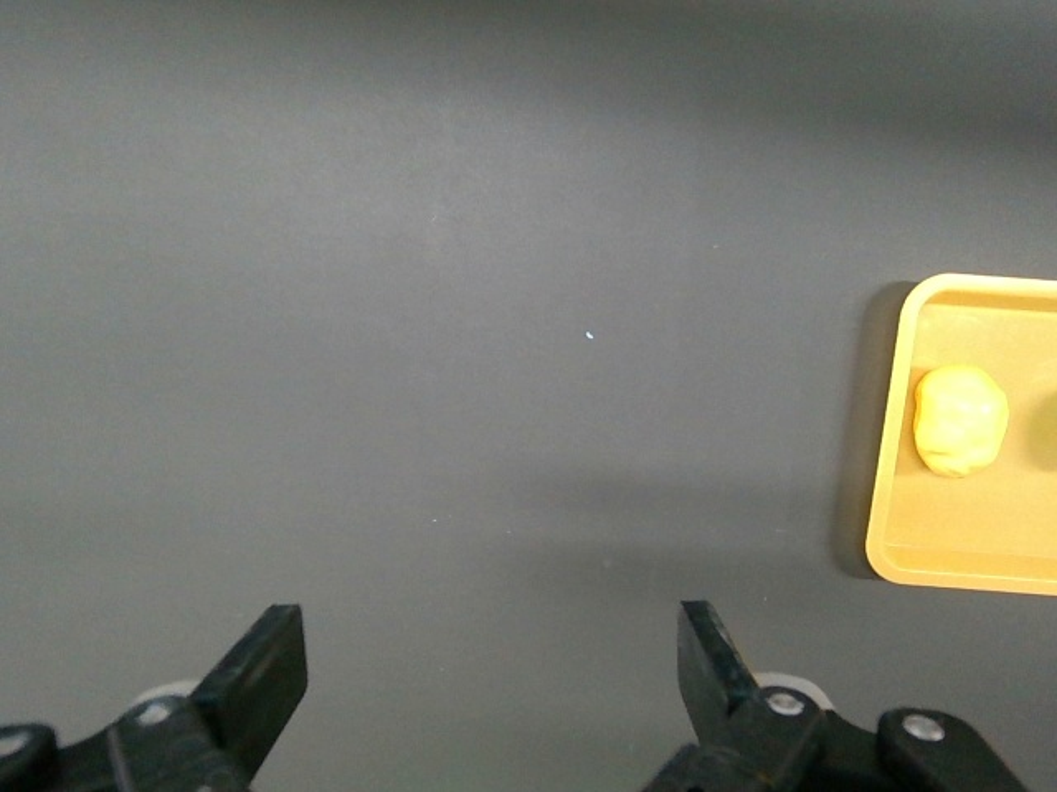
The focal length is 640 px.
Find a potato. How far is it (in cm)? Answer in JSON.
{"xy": [958, 419], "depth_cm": 50.0}
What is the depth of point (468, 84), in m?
0.52
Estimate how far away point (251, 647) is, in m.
0.13
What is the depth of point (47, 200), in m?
0.54
